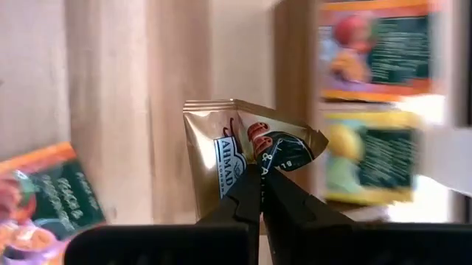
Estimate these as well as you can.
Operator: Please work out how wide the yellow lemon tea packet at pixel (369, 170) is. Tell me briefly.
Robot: It measures about 5.8cm.
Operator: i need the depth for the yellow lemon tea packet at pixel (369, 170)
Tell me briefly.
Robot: Its depth is about 16.3cm.
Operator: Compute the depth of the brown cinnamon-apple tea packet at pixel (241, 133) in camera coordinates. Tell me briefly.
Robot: It's roughly 10.7cm from the lens.
